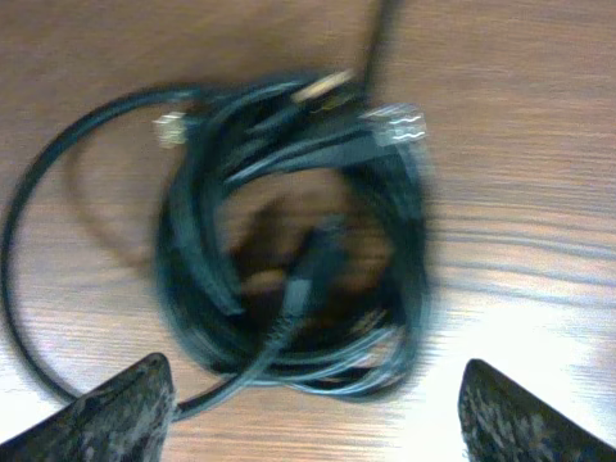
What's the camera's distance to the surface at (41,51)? 163 mm.
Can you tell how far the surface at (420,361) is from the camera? 174 mm.
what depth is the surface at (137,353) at 176 mm.
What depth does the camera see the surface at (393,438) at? 180 mm.
